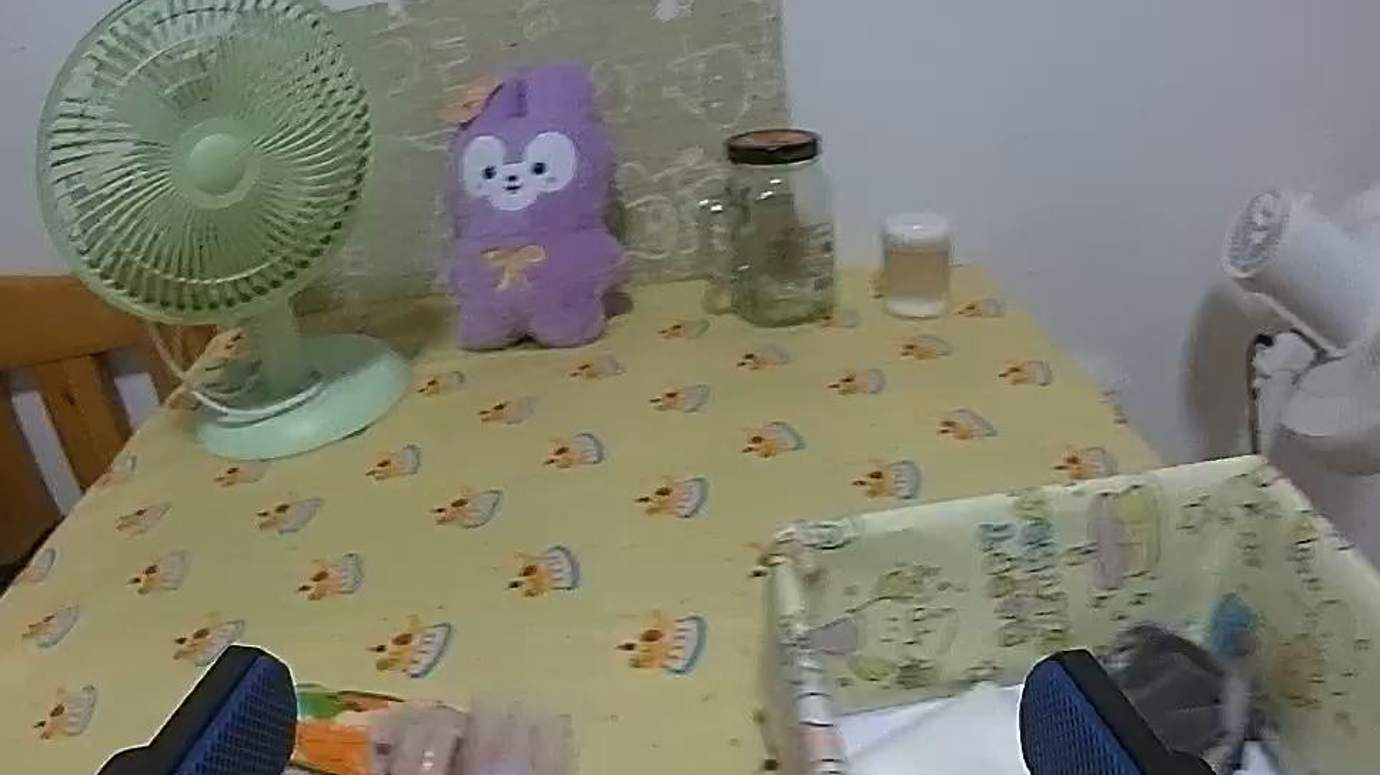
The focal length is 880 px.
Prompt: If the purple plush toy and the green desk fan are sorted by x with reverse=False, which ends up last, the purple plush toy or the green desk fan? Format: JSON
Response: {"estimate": "the purple plush toy"}

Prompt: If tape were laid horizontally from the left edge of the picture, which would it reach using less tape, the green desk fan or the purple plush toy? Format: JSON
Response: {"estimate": "the green desk fan"}

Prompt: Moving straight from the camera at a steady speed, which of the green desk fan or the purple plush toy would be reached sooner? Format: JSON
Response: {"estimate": "the green desk fan"}

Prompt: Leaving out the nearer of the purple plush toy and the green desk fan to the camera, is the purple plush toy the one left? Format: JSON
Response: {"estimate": "yes"}

